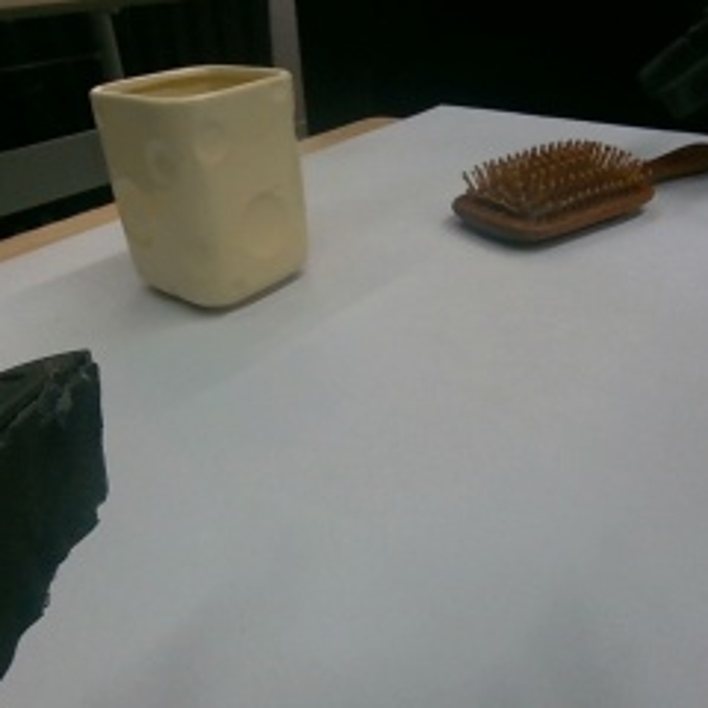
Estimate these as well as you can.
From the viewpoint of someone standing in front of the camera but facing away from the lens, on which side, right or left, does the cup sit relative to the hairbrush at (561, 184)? left
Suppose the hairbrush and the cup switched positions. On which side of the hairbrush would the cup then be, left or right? right
